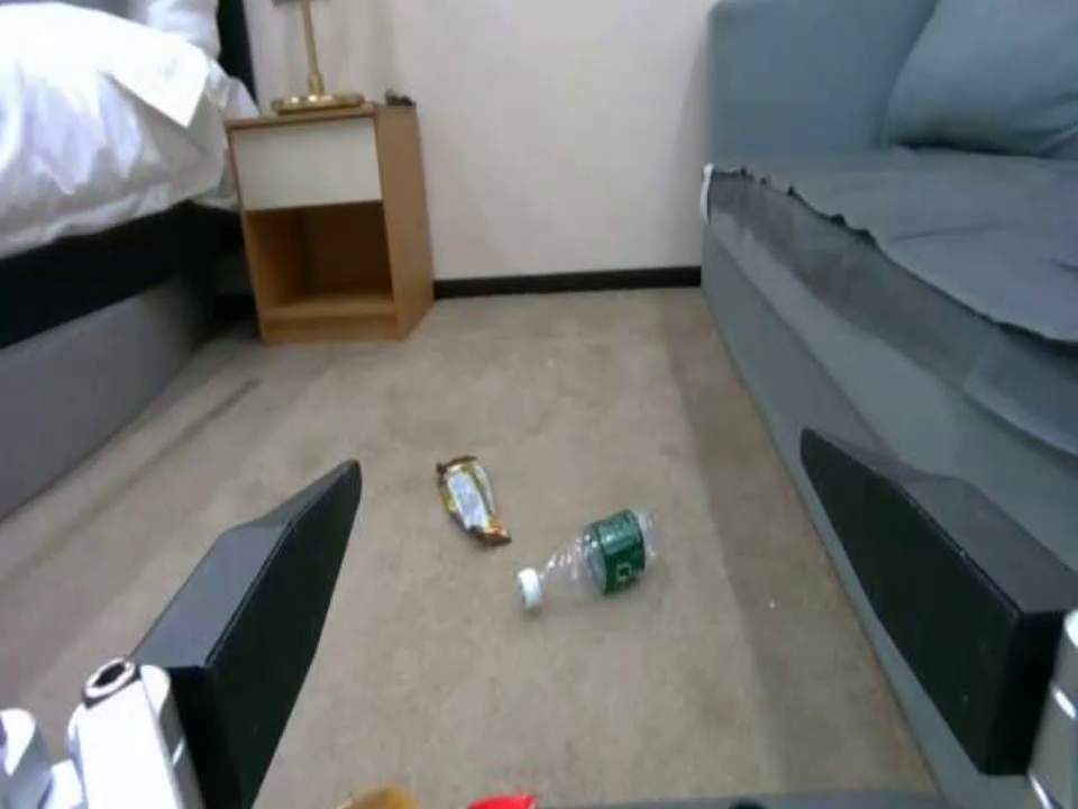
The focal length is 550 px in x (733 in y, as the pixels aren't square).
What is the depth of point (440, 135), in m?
1.626
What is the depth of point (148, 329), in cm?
123.2
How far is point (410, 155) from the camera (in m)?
1.539
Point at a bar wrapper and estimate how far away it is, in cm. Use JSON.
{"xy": [472, 499], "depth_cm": 79.4}
